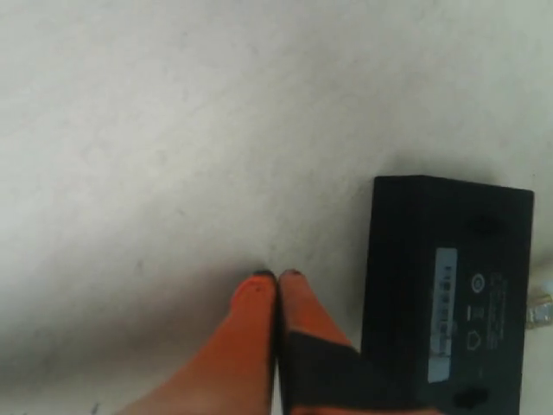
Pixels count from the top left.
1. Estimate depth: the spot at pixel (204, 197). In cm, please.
about 11.9 centimeters
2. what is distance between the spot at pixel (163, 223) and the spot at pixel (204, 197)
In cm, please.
about 1.3 centimeters
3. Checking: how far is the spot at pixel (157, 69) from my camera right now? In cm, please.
about 11.3 centimeters
